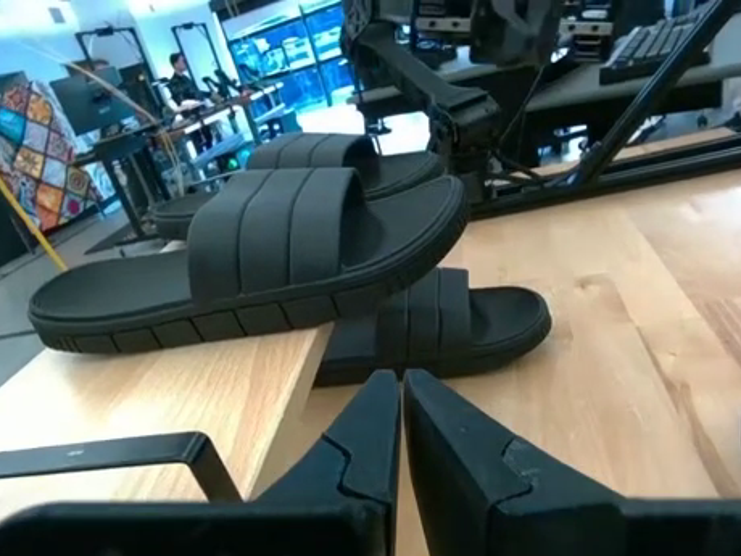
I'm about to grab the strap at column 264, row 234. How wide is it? 7.6cm.
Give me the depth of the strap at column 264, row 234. 25.4cm.
